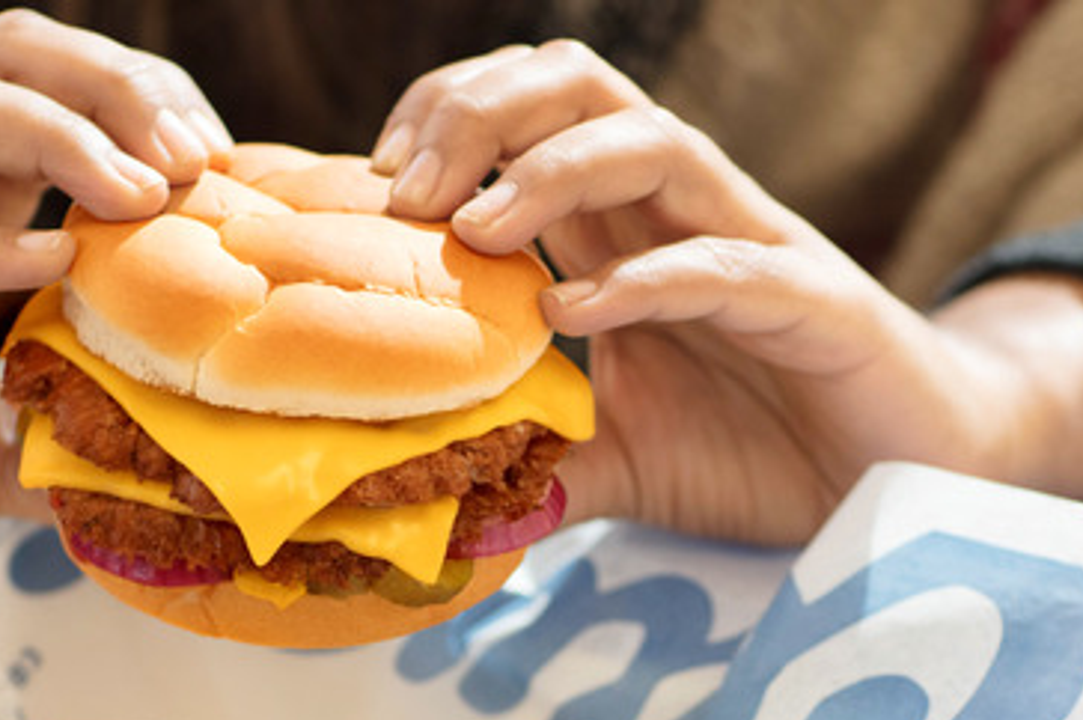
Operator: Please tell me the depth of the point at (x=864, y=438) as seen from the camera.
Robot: 78.5 centimeters.
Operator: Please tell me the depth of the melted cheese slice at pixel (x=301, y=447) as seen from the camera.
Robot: 69.9 centimeters.
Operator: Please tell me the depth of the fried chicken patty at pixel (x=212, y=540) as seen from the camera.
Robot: 72.6 centimeters.
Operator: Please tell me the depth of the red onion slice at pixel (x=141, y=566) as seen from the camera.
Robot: 72.8 centimeters.
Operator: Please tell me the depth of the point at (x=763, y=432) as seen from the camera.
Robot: 81.5 centimeters.
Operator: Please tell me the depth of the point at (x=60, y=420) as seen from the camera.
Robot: 72.2 centimeters.
